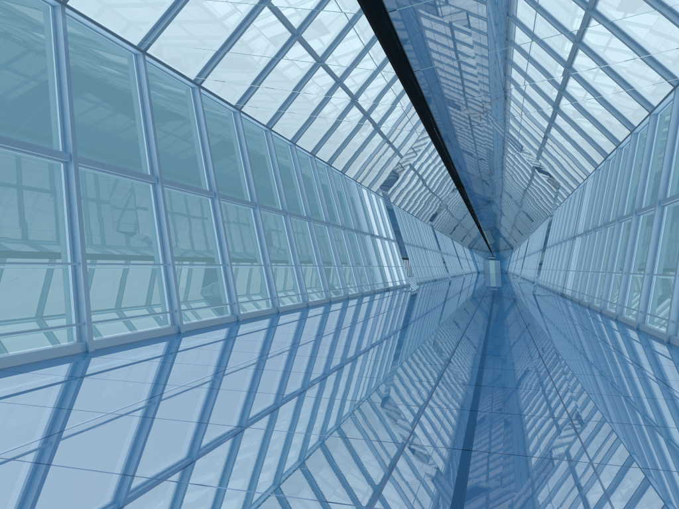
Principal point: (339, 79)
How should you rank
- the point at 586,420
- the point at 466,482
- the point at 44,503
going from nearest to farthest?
the point at 44,503, the point at 466,482, the point at 586,420

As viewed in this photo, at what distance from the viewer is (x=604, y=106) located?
11612 mm

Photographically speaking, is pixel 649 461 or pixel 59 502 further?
pixel 649 461

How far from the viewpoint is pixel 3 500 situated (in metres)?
2.41

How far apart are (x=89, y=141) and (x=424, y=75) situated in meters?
43.0

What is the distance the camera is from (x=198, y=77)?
11.0 m

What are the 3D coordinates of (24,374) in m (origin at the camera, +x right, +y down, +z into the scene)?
(-2.80, 2.63, 5.00)

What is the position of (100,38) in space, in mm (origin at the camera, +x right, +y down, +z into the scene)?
(-20924, -3579, 49142)

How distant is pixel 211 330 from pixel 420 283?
26063 mm

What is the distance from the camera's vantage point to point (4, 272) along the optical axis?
142ft

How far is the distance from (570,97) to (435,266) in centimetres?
3348

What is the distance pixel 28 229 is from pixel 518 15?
47.6 meters

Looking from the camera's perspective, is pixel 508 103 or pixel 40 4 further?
pixel 40 4

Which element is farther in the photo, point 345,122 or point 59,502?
point 345,122

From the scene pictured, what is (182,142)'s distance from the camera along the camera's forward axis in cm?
4028

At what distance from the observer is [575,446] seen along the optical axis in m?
3.32

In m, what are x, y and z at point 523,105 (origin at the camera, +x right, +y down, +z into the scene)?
(3.42, 0.47, 10.44)

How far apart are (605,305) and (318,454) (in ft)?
42.8

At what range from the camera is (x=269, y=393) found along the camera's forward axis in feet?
14.8

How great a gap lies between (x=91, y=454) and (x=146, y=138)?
663 centimetres

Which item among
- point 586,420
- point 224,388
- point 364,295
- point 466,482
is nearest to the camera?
point 466,482

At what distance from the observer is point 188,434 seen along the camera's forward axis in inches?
133

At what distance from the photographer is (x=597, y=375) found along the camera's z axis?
5.56 m
